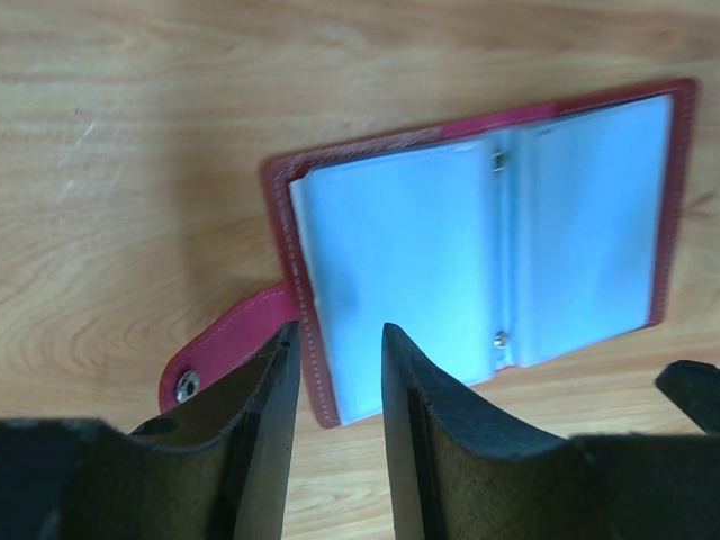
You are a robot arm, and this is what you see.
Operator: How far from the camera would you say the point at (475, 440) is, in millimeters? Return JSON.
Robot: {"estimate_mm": 67}
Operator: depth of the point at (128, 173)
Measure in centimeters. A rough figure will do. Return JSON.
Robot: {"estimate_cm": 14}
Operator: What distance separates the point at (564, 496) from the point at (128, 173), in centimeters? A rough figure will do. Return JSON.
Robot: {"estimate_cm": 14}
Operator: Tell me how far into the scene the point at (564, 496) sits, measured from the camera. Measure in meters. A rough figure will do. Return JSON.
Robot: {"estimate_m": 0.03}
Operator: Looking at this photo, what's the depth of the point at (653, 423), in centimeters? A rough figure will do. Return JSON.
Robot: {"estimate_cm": 25}
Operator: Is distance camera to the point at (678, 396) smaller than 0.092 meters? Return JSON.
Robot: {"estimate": false}
